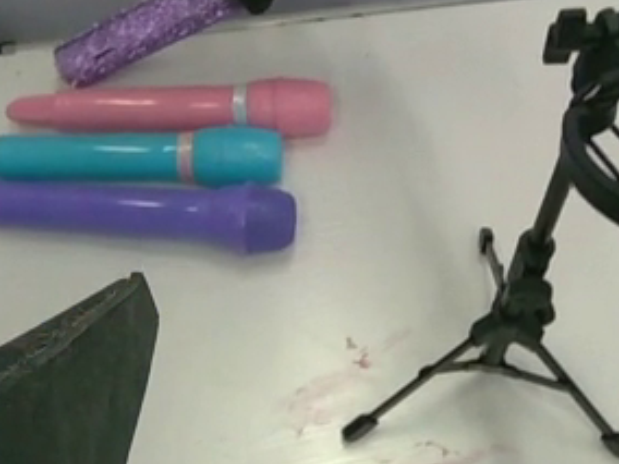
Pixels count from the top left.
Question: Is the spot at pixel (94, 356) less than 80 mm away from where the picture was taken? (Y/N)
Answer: N

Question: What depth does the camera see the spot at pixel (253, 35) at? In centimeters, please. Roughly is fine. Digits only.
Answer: 72

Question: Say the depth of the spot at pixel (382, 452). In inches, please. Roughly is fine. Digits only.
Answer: 21

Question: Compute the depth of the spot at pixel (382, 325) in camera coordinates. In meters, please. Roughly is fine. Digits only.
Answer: 0.58

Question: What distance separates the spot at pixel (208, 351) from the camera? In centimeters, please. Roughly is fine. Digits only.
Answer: 57

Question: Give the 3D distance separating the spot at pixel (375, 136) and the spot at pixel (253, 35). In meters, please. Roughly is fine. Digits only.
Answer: 0.14

